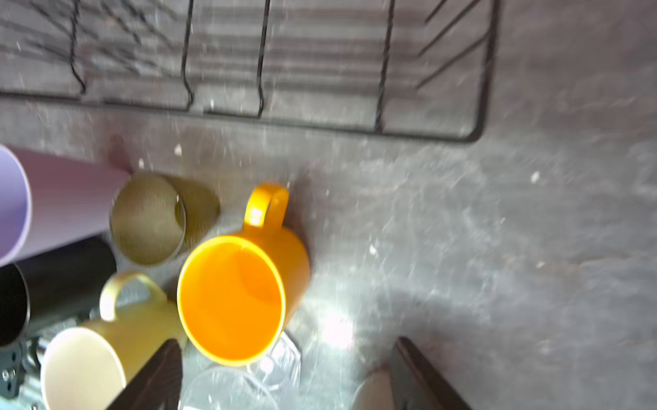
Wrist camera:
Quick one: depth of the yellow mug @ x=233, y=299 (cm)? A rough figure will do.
29
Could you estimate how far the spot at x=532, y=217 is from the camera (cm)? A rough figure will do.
29
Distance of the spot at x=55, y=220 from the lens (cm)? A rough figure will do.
22
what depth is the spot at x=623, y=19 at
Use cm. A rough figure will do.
27
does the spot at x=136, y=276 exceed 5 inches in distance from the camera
yes
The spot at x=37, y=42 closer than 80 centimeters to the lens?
yes
